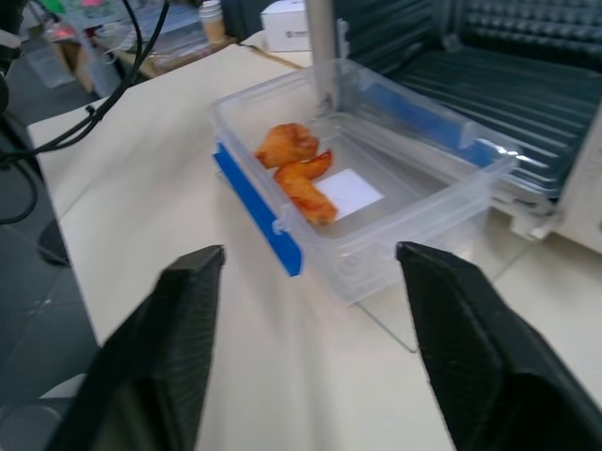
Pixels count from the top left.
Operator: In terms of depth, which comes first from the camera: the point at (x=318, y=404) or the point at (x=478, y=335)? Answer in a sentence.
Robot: Comparing the point at (x=318, y=404) and the point at (x=478, y=335), the smaller distance from the camera belongs to the point at (x=478, y=335).
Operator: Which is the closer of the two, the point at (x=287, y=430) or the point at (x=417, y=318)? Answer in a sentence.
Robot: Between the point at (x=287, y=430) and the point at (x=417, y=318), the one closer to the camera is the point at (x=417, y=318).
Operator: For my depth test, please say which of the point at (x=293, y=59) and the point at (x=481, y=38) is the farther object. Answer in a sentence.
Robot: Measured from the camera, the farther of the point at (x=293, y=59) and the point at (x=481, y=38) is the point at (x=293, y=59).
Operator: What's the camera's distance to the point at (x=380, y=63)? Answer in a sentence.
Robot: The distance between the lens and the point at (x=380, y=63) is 40.5 centimeters.
